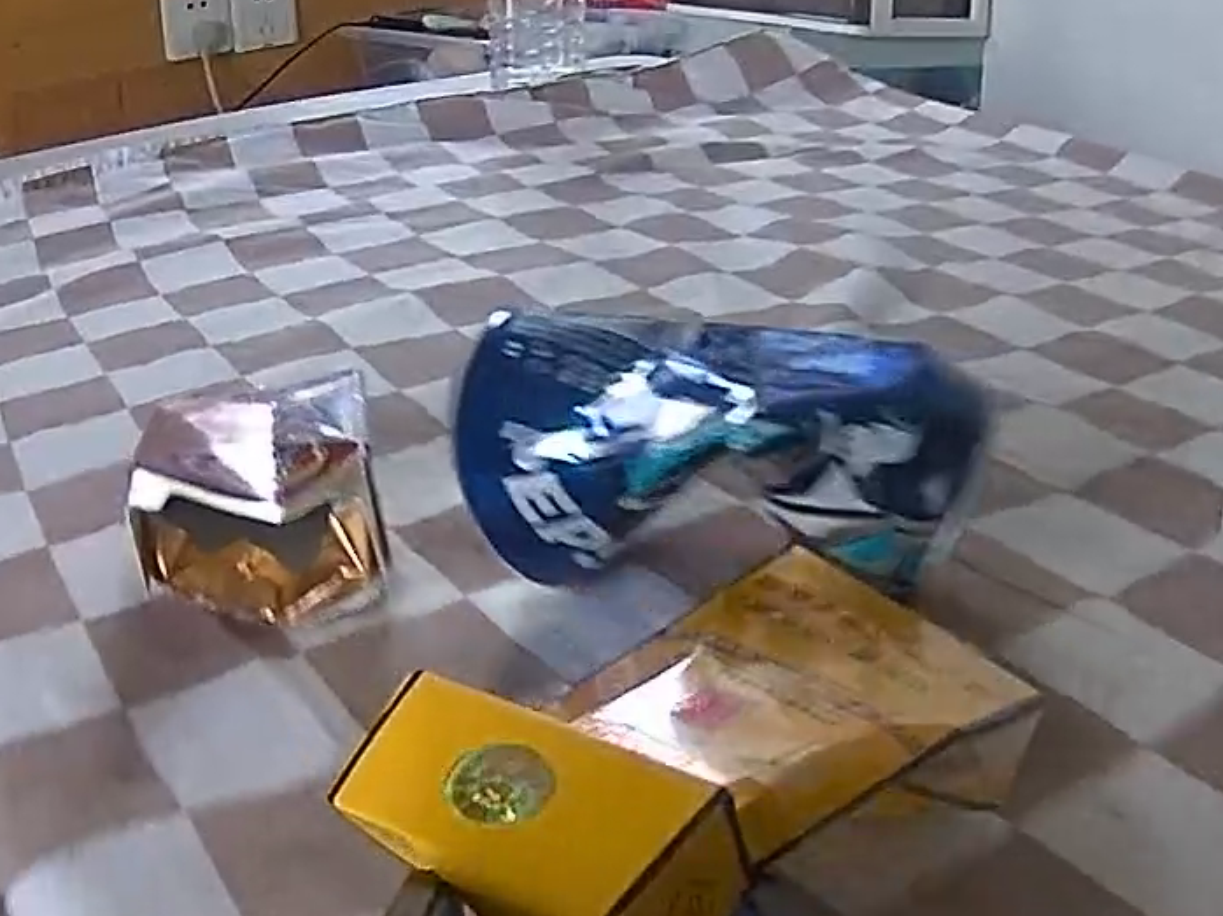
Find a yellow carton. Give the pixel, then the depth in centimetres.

(545, 813), 14.0 cm

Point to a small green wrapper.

I can't tell, because I don't see any small green wrapper.

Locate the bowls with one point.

I can't tell, because I don't see any bowls.

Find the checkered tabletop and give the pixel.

(948, 235)

